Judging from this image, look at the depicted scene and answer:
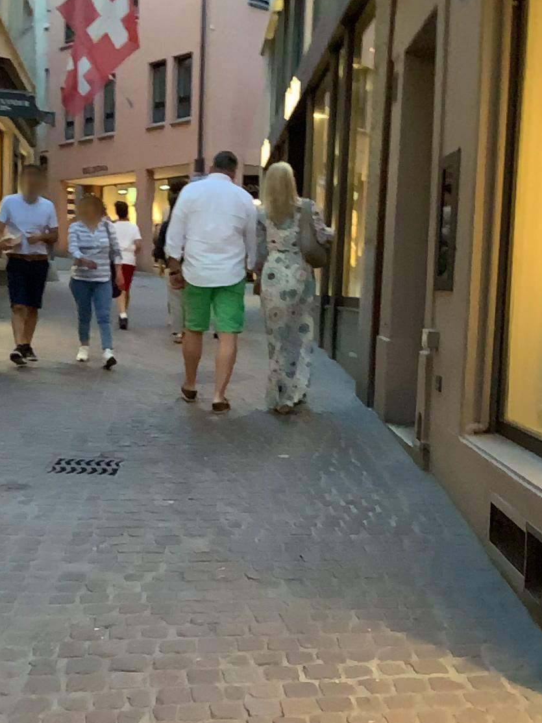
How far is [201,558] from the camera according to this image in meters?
3.96

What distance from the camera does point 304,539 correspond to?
4230 millimetres

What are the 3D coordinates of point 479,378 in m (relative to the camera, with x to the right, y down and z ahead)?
(0.92, 0.08, 4.69)

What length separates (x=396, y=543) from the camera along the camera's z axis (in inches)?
165

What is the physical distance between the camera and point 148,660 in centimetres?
302

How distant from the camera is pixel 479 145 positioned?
4660mm

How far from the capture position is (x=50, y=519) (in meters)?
4.38

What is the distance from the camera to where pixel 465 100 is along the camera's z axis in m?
4.82

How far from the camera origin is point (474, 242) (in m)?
4.64

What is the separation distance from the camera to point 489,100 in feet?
15.2

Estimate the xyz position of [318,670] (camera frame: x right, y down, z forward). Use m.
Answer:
(0.14, 0.89, 2.98)
